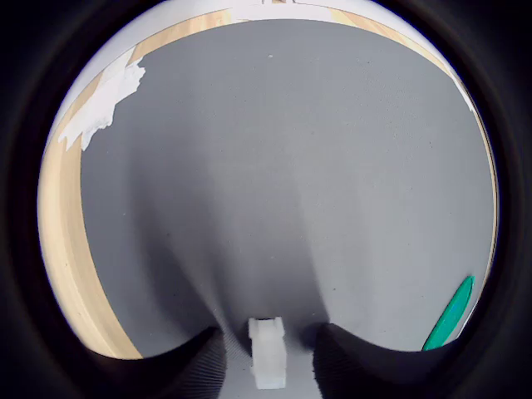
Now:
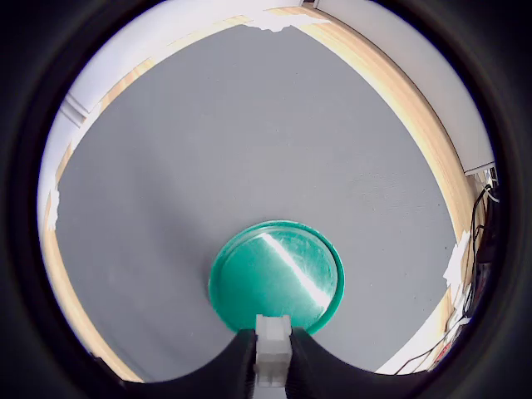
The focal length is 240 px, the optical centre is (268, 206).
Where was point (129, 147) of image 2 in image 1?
[435, 137]
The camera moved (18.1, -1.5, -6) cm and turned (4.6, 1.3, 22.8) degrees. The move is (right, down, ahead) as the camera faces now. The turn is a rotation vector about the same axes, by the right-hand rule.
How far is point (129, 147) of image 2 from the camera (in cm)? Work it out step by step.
Match in image 1: (435, 137)
Lens distortion: too large to triangulate
Depth ≈ 14.9 cm
